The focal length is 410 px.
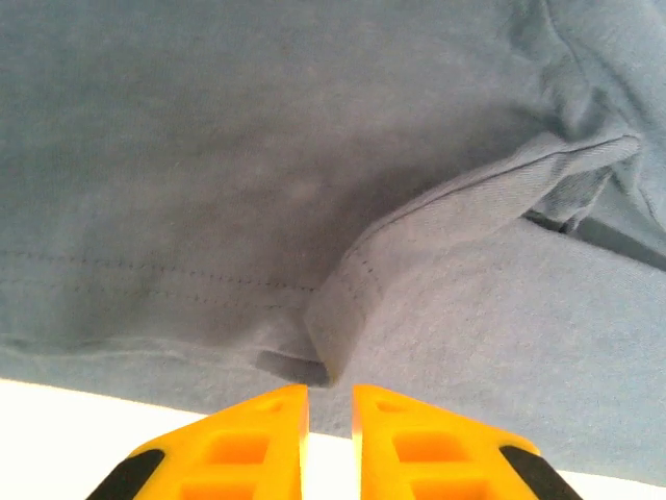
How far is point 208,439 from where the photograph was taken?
68 millimetres

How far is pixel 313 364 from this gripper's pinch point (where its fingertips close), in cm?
2.6

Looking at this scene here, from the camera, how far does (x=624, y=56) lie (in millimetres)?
111

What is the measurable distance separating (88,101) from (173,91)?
1.8 centimetres

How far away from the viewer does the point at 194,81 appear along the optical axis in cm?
9.3

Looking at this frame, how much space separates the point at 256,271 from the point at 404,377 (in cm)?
6.4

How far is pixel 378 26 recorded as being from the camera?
0.324 feet

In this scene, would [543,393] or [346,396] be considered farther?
[543,393]

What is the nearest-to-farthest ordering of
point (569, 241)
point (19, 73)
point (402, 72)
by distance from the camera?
point (19, 73), point (402, 72), point (569, 241)

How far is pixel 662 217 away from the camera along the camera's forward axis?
13.1cm

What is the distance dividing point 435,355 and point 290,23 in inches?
4.19

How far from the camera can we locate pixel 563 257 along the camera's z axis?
0.425ft

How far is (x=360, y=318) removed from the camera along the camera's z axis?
11.3 centimetres

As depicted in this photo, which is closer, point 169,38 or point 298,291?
point 169,38

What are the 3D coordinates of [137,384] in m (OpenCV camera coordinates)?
(-0.056, 0.040, 0.120)

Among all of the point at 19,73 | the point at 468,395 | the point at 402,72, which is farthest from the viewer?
the point at 468,395

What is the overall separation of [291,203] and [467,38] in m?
0.063

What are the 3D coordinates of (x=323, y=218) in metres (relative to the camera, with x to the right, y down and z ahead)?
(-0.001, -0.009, 0.107)

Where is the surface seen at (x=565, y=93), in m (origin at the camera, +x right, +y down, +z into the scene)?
(0.066, -0.043, 0.111)

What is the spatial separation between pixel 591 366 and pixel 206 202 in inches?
6.07

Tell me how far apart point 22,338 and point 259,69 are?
92 mm

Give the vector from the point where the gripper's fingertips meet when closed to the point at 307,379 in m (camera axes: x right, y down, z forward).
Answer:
(-0.006, 0.002, 0.025)

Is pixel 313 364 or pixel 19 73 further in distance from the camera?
pixel 313 364

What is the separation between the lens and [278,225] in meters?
0.105

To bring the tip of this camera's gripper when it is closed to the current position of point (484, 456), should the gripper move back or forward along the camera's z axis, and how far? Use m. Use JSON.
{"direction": "back", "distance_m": 0.033}

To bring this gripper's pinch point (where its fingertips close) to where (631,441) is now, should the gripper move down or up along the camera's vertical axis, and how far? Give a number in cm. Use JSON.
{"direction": "down", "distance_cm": 5.2}

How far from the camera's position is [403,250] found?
0.366 feet
